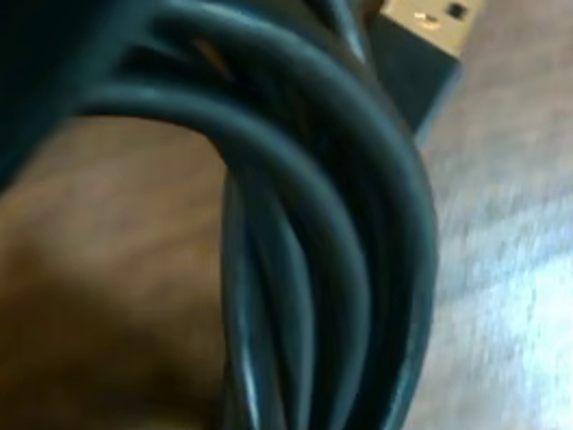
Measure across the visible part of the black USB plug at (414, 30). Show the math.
Physical size ≈ 1.4 cm
Edge pixels: (379, 12), (458, 54)
Size in the image = √((458 - 379)² + (54 - 12)²) = 89 px
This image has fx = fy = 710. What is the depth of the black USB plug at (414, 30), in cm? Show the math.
Distance = focal length × physical size / size in the image = 710 × 1.4 / 89 = 11.2 cm
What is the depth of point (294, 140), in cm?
9.1
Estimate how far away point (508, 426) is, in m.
0.129
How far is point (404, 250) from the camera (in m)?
0.098
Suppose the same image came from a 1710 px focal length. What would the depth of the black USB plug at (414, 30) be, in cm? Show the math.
Distance = focal length × physical size / size in the image = 1710 × 1.4 / 89 = 26.9 cm
